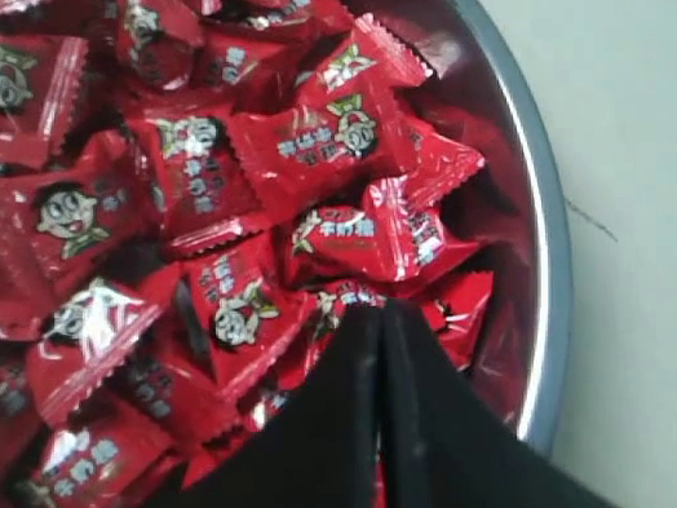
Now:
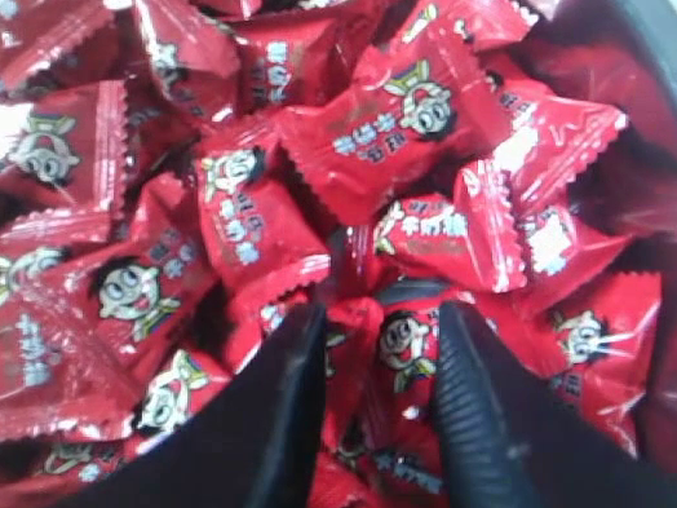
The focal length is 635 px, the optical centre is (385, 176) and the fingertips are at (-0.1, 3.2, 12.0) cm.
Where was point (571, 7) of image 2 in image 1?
[457, 72]
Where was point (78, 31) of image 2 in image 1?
out of view
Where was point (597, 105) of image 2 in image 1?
[466, 147]
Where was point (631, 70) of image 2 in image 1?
[492, 127]
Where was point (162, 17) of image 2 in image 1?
out of view
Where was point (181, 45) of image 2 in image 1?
[162, 14]
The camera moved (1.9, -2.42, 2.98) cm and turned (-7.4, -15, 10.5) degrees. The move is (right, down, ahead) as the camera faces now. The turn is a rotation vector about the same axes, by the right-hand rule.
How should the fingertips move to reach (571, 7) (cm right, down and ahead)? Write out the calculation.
Match in image 1: (457, 72)
Lens distortion: small
Corrected for the turn = (457, 72) rotated by (7.4, 15, -10.5) degrees = (608, -53)
Parallax in y = -53 - 7 = -60 px
Pixels from centre = -53 - 176 = -229 px
Depth = (focal length × move down - pixels from centre × move ahead) / parallax = (635 × (-2.42) - (-229) × 2.98) / (-60) = (-1536.7 - (-682.42)) / (-60) = -854.28 / (-60) = 14.2 cm
Right of the camera = (x - centre x) × depth / focal length = (571 - 385) × 14.2 / 635 = 4.2 cm
Down from the camera = (y - centre y) × depth / focal length = (7 - 176) × 14.2 / 635 = -3.8 cm
From the fingertips = (right, down, depth) - fingertips = (4.2, -3.8, 14.2) - (-0.1, 3.2, 12.0) = (4.3, -7.0, 2.2) cm
Between the fingers? no
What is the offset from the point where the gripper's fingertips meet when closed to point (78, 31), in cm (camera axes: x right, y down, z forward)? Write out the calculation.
Match in image 1: out of view, so can't triangulate
Depth by eye ≈ 13.4 cm
Right of the camera = (x - centre x) × depth / focal length = (78 - 385) × 13.4 / 635 = -6.5 cm
Down from the camera = (y - centre y) × depth / focal length = (31 - 176) × 13.4 / 635 = -3.1 cm
From the fingertips = (right, down, depth) - fingertips = (-6.5, -3.1, 13.4) - (-0.1, 3.2, 12.0) = (-6.4, -6.3, 1.4) cm
Between the fingers? no
